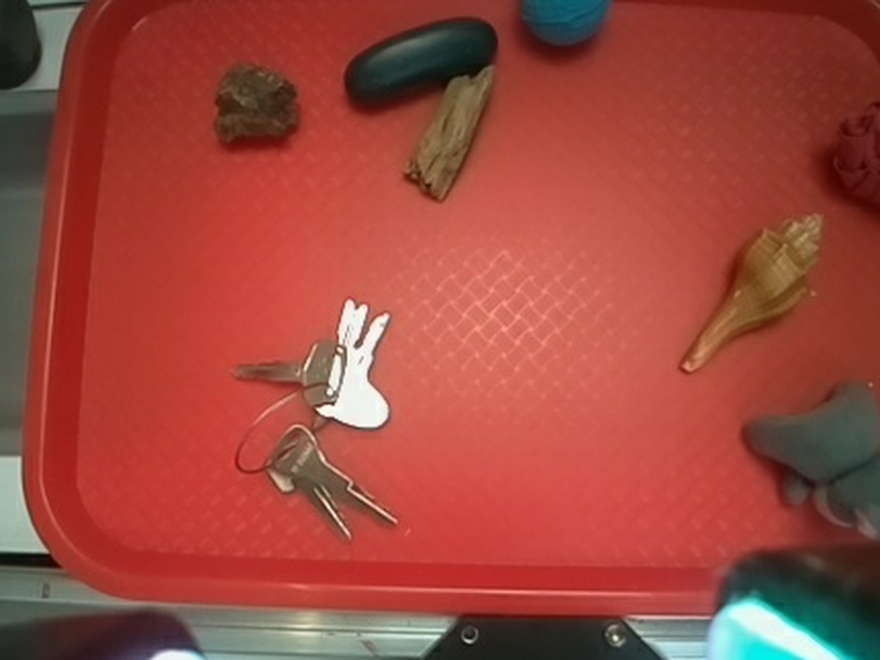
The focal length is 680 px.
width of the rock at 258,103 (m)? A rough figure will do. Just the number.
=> 0.04
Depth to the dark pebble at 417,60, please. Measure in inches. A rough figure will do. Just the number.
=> 12
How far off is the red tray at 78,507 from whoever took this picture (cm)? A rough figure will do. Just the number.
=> 30
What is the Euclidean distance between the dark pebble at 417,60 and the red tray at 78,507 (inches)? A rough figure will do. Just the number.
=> 10
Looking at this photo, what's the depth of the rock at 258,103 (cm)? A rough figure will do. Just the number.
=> 30
